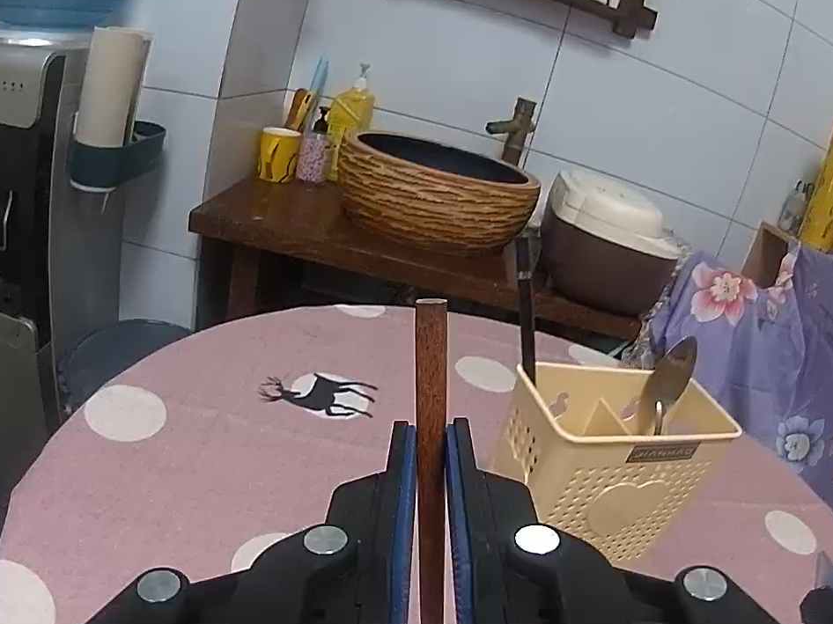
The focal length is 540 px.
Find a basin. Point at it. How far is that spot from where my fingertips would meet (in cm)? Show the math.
Where the fingertips would meet: pixel (430, 439), depth ≈ 13.1 cm
Basin: pixel (439, 191), depth ≈ 83.5 cm
Forward = object depth - fingertip depth = 83.5 - 13.1 = 70.4 cm
Right of the fingertips ≈ 1.3 cm
Down from the fingertips ≈ -20.3 cm
Total distance = sqrt(forward^2 + right^2 + down^2) = sqrt(70.4^2 + 1.3^2 + (-20.3)^2) = 73.3 cm
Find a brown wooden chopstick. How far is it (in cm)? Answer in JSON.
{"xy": [431, 360], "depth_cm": 11.2}
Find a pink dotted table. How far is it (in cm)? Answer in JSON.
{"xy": [184, 483], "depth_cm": 33.8}
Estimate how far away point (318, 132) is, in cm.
107.8
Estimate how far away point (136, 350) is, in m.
0.851
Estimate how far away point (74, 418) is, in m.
0.349
